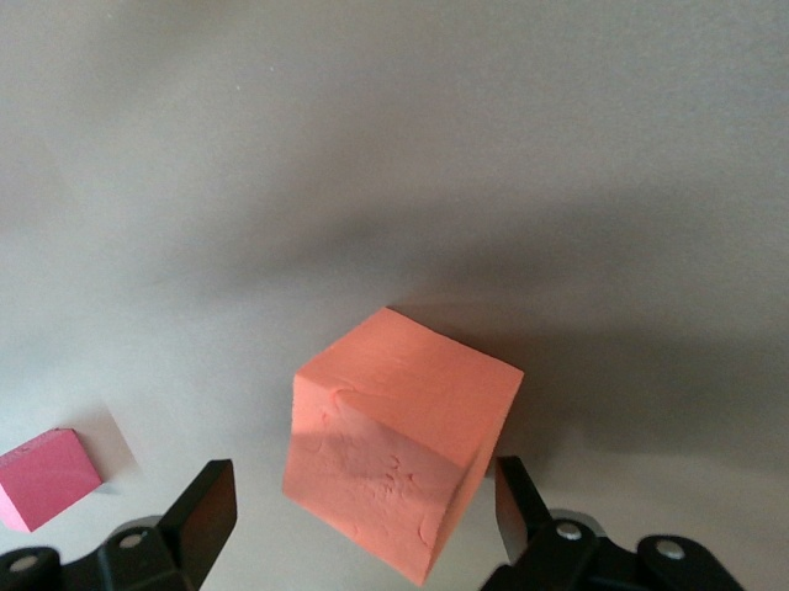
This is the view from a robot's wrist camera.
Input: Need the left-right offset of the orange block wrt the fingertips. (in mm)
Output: 10 mm to the right
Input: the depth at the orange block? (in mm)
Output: approximately 124 mm
